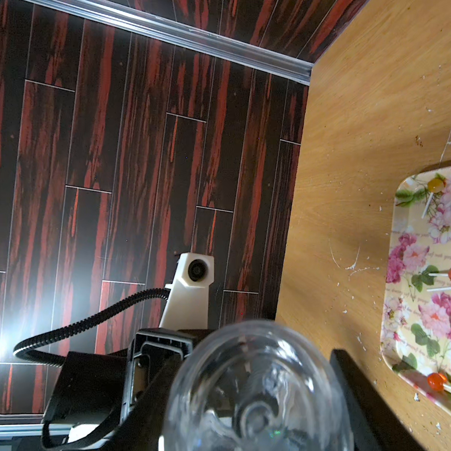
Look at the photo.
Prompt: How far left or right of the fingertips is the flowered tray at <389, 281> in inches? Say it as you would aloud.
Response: Right: seven inches

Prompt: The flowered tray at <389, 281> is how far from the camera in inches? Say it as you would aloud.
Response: Twelve inches

